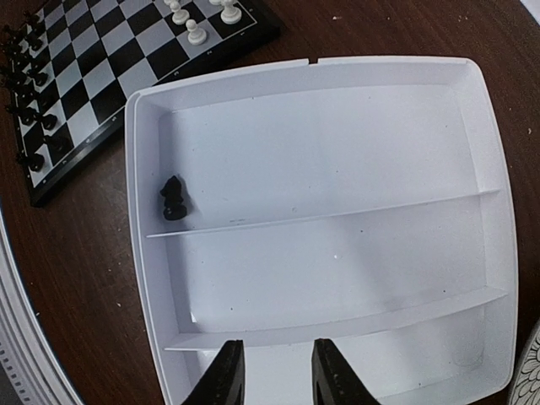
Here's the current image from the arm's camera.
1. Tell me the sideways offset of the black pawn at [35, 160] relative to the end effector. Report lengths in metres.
0.227 metres to the left
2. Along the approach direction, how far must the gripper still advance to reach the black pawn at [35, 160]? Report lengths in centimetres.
~13.7 centimetres
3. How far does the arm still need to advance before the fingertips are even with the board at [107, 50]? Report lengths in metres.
~0.191 metres
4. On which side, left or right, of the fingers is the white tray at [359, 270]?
Right
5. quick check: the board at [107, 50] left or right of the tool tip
Left
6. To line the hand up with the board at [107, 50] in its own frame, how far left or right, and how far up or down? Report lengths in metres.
0.161 metres to the left, then 0.132 metres up
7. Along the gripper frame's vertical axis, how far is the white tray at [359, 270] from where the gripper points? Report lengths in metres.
0.039 metres down
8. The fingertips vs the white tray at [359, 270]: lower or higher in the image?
Lower
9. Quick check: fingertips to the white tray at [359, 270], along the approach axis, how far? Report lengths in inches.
~3.9 inches
